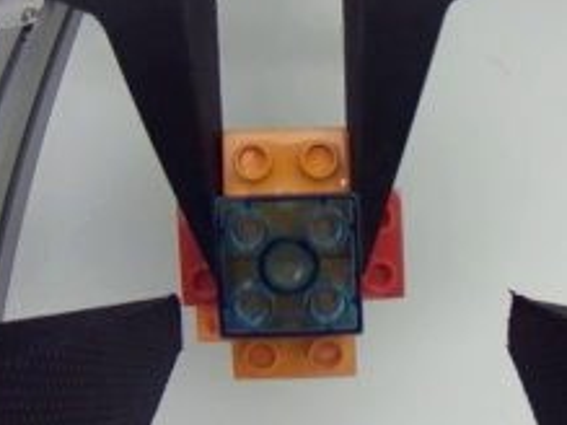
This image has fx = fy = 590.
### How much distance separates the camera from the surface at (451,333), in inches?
The z-distance from the camera to the surface at (451,333) is 10.8 inches.

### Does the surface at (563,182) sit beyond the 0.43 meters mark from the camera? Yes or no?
No.

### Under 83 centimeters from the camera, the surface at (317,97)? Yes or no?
Yes.

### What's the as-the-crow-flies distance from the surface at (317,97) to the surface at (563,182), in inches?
Going straight from the surface at (317,97) to the surface at (563,182) covers 6.3 inches.

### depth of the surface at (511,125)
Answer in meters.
The surface at (511,125) has a depth from the camera of 0.338 meters.

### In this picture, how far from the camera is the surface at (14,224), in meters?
From the viewpoint of this photo, the surface at (14,224) is 0.334 meters away.

